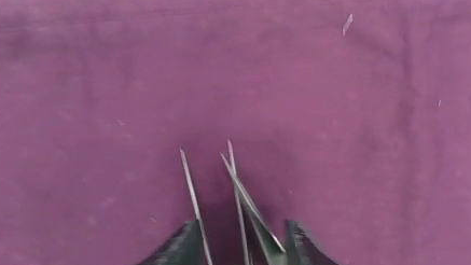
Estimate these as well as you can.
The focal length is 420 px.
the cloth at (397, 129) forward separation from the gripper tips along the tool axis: 4 cm
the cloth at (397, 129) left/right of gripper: right
